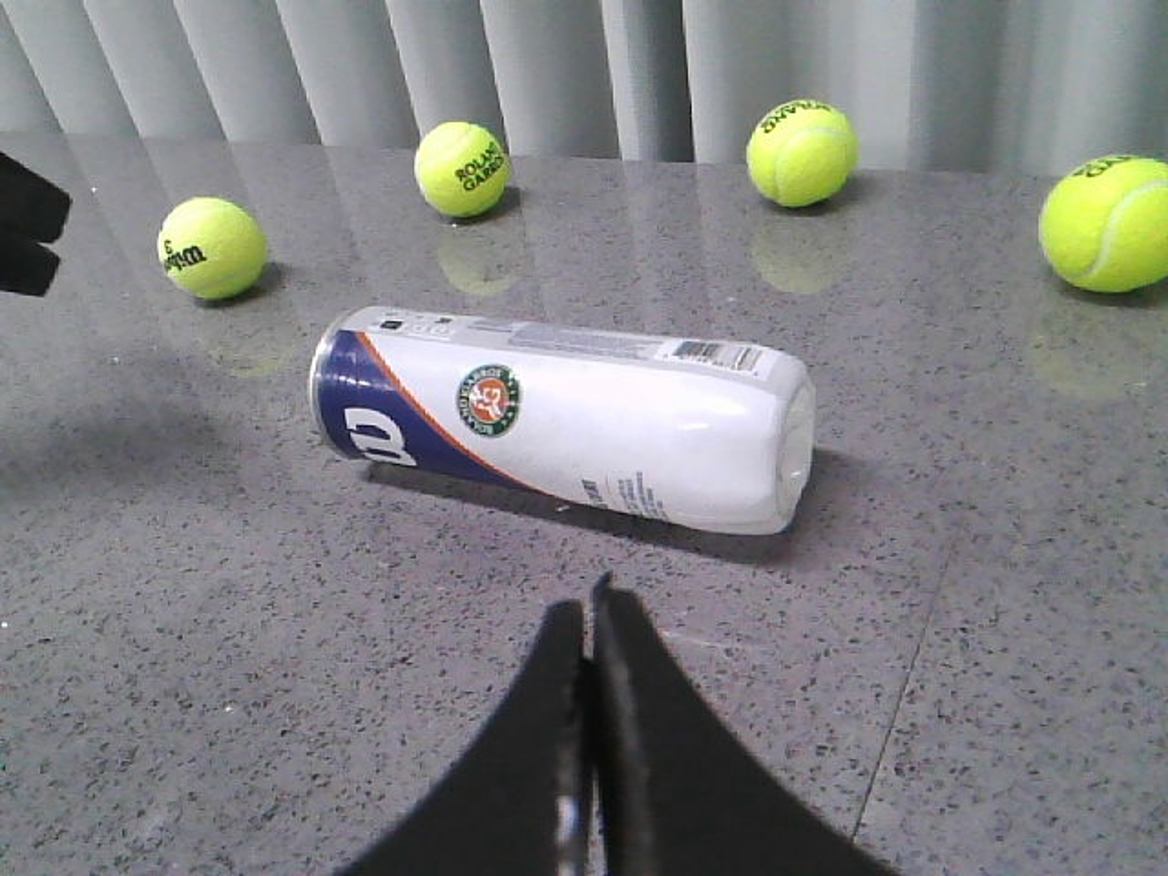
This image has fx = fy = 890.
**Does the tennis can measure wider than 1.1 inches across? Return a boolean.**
true

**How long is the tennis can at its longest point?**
Approximately 8.1 inches.

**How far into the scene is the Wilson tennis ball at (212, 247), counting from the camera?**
Maybe 22.8 inches.

